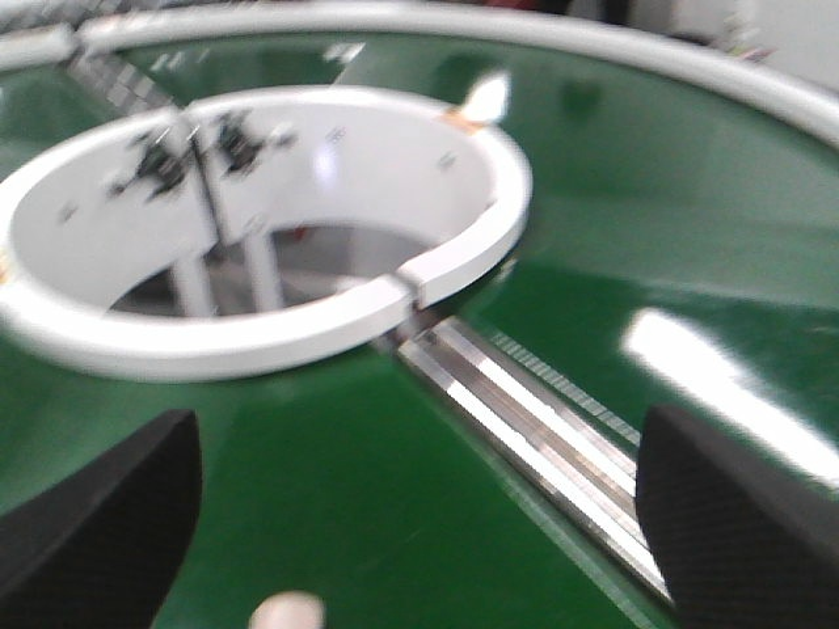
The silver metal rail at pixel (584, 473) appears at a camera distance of 501 mm.
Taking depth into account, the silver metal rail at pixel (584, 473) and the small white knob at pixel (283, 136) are 733 mm apart.
